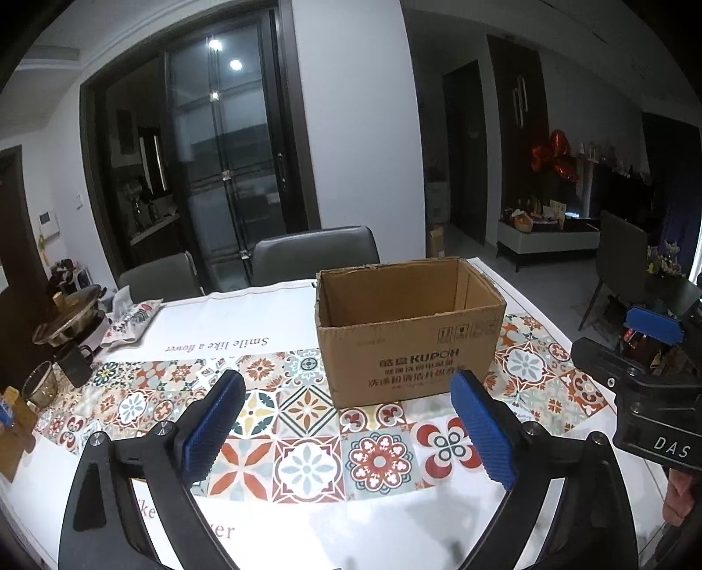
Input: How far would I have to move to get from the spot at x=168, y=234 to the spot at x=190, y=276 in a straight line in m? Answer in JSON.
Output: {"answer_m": 1.87}
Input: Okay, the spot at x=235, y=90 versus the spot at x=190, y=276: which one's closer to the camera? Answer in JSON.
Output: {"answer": "spot at x=190, y=276"}
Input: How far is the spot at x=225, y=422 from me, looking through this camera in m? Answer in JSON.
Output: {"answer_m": 0.09}
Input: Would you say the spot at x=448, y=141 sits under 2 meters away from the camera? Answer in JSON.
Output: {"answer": false}
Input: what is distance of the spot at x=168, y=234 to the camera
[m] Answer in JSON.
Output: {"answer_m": 2.15}
